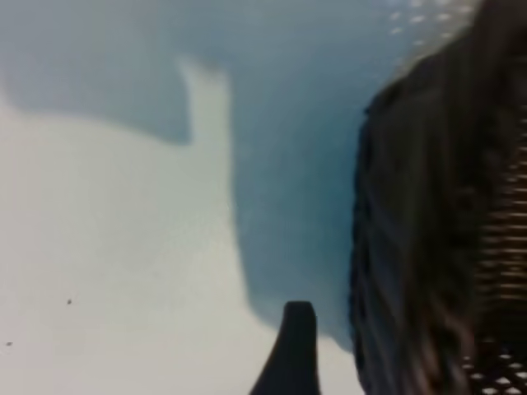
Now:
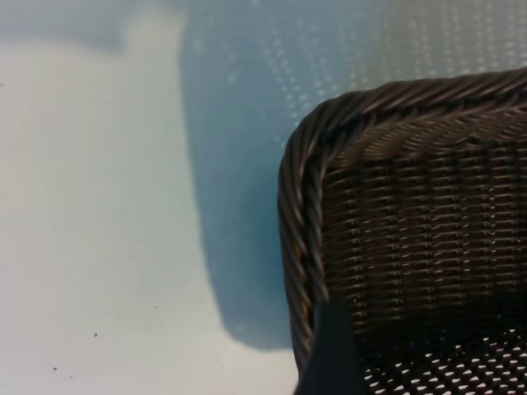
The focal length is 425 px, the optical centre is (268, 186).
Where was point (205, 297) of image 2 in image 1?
[232, 305]
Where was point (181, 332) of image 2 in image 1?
[191, 352]
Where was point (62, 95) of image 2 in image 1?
out of view
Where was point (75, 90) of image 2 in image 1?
out of view
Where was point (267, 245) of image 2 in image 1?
[334, 236]
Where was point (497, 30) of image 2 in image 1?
out of view
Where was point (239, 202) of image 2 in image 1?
[302, 167]
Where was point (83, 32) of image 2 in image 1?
out of view
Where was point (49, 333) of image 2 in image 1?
out of view
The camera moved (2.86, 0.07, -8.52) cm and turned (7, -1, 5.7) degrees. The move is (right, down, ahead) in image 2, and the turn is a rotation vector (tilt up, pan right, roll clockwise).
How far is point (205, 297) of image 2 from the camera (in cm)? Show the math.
Same point in image 1: (232, 305)
Lens distortion: small
With the camera's turn undone = (232, 305) rotated by (-7, 1, -5.7) degrees = (253, 366)
Shift in y = 366 - 297 = 69 px
Pixels from centre = 366 - 186 = 180 px
Depth = (focal length * move down - pixels from centre * move ahead) / shift = (425 * 0.07 - 180 * (-8.52)) / 69 = (29.75 - (-1533.6)) / 69 = 1563.35 / 69 = 22.7 cm
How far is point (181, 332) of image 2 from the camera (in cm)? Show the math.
Same point in image 1: (191, 352)
Lens distortion: small
With the camera's turn undone = (191, 352) rotated by (-7, 1, -5.7) degrees = (215, 422)
Shift in y = 422 - 332 = 90 px
Pixels from centre = 422 - 186 = 236 px
Depth = (focal length * move down - pixels from centre * move ahead) / shift = (425 * 0.07 - 236 * (-8.52)) / 90 = (29.75 - (-2010.72)) / 90 = 2040.47 / 90 = 22.7 cm
